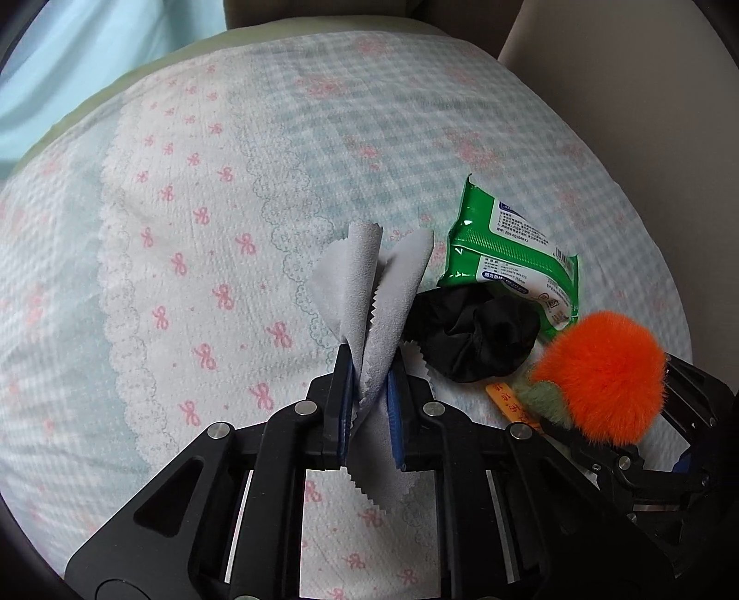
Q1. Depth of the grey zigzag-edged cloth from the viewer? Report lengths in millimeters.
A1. 113 mm

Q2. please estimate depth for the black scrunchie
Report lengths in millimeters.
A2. 131 mm

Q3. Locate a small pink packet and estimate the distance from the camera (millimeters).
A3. not in frame

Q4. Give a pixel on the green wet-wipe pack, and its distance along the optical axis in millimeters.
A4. (508, 258), 144 mm

